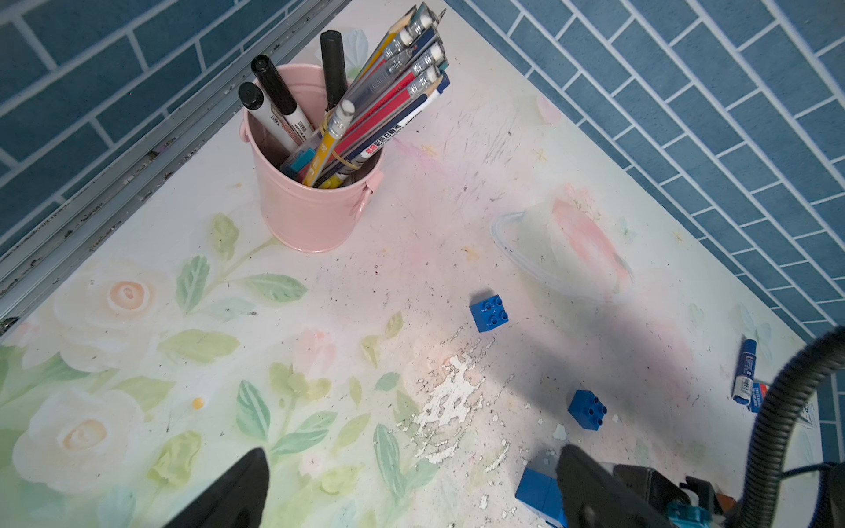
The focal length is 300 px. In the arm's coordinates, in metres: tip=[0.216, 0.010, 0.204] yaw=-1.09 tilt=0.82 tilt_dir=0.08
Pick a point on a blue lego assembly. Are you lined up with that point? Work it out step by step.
Blue lego assembly: pixel (588, 411)
Where the gripper would land if it went straight down: (330, 398)
Offset right in the image ≈ 0.297 m
Offset up in the image ≈ -0.023 m
Image right, in the arm's axes = (cos(yaw), sin(yaw)) = (cos(-1.09), sin(-1.09)) = (0.462, -0.887)
Image up, in the arm's axes = (-sin(yaw), cos(yaw)) = (0.887, 0.462)
Move = offset right · image right + offset up · image up = 0.297 · (0.462, -0.887) + (-0.023) · (0.887, 0.462) = (0.117, -0.274) m
New position = tip + move = (0.216, 0.010) + (0.117, -0.274) = (0.333, -0.264) m
Length of the move = √(0.117² + (-0.274)²) = 0.298 m
Lined up (within 0.02 m)? 0.298 ≥ 0.02, so no
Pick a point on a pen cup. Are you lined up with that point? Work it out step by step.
Pen cup: pixel (309, 217)
Where the gripper would land if it went straight down: (330, 398)
Offset right in the image ≈ -0.034 m
Offset up in the image ≈ 0.130 m
Image right, in the arm's axes = (cos(yaw), sin(yaw)) = (cos(-1.09), sin(-1.09)) = (0.462, -0.887)
Image up, in the arm's axes = (-sin(yaw), cos(yaw)) = (0.887, 0.462)
Move = offset right · image right + offset up · image up = -0.034 · (0.462, -0.887) + 0.130 · (0.887, 0.462) = (0.100, 0.090) m
New position = tip + move = (0.216, 0.010) + (0.100, 0.090) = (0.316, 0.100) m
Length of the move = √(0.100² + 0.090²) = 0.135 m
Lined up (within 0.02 m)? 0.135 ≥ 0.02, so no
